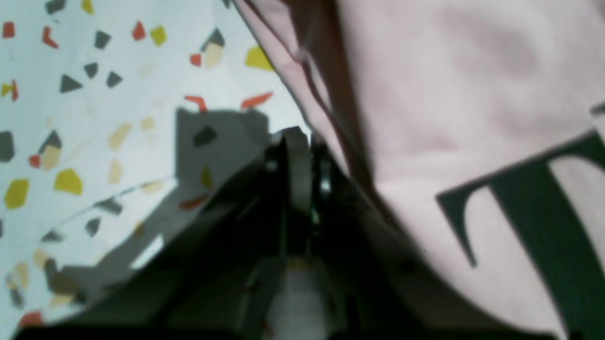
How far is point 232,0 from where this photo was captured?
11.8 cm

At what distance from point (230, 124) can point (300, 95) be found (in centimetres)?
3.1

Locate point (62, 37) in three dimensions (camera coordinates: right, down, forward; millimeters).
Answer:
(-106, -58, 123)

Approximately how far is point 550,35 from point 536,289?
0.300 ft

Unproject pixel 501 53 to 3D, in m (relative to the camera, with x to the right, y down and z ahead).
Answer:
(0.073, -0.043, 0.108)

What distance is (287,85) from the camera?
0.376 ft

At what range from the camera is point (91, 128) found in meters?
0.120

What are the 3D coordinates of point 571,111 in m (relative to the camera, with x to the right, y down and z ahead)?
(0.097, -0.021, 0.105)

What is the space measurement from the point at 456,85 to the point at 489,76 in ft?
0.039

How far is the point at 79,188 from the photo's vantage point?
119 millimetres

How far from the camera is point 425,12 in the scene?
0.359 ft

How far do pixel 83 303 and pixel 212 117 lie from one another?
96mm

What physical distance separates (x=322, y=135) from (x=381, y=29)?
46 mm

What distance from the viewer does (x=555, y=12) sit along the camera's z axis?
0.105 meters

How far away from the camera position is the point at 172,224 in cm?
11.6

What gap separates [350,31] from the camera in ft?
0.361

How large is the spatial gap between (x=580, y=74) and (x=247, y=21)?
12.6cm

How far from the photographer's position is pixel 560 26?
105 mm
